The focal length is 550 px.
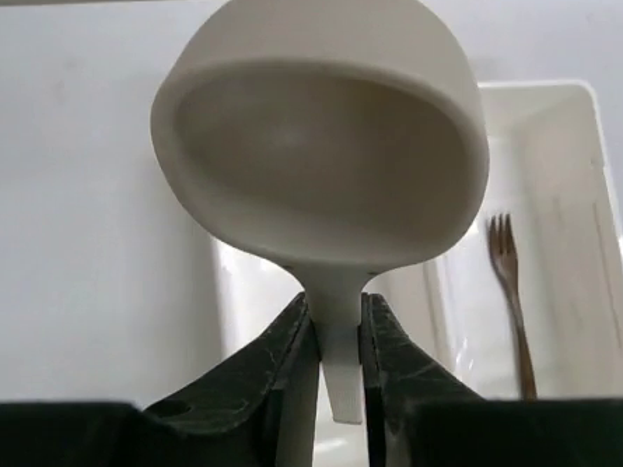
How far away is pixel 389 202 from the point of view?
0.12 metres

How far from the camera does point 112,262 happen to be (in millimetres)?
397

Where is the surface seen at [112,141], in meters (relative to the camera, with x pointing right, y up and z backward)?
(-0.142, 0.066, -0.408)

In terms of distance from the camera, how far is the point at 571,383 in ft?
1.39

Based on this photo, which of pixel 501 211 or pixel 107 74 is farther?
pixel 501 211

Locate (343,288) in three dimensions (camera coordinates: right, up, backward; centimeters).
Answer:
(0.7, -1.3, -12.4)

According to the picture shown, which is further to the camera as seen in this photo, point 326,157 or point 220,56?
point 326,157

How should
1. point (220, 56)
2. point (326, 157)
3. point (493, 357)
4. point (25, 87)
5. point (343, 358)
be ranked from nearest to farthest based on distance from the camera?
point (220, 56) < point (326, 157) < point (343, 358) < point (25, 87) < point (493, 357)

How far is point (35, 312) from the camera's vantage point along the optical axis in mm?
384

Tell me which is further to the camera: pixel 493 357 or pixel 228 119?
pixel 493 357

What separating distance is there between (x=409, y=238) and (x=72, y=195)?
1.111 ft

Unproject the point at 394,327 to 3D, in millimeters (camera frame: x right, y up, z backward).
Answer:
(17, -19, -112)

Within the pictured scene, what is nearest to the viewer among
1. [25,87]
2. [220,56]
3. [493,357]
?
[220,56]

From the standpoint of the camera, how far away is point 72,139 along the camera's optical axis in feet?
1.32

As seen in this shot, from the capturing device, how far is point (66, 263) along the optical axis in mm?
391

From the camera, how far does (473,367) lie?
0.43m

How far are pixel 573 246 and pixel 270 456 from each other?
15.86 inches

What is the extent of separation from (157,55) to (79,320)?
202mm

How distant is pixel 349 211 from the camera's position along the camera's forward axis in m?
0.12

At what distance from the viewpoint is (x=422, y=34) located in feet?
0.31

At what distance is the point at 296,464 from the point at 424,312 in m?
0.31

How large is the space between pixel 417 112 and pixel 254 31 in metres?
0.03
